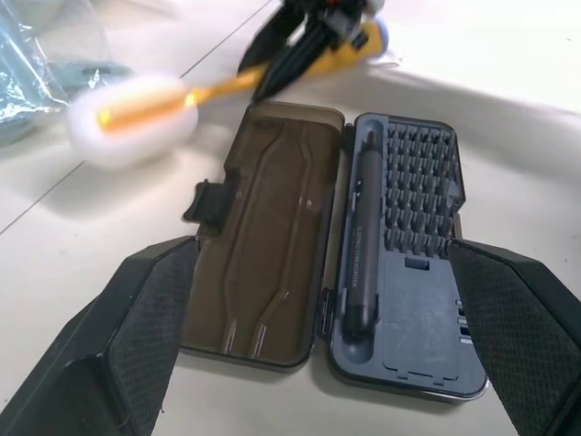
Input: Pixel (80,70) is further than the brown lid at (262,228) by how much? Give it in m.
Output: ~0.079 metres
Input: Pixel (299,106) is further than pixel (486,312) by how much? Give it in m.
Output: ~0.221 metres
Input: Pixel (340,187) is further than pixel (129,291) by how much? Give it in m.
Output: ~0.189 metres
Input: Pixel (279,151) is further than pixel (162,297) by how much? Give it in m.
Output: ~0.198 metres
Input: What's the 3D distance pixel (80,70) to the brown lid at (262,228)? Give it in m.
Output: ~0.228 metres
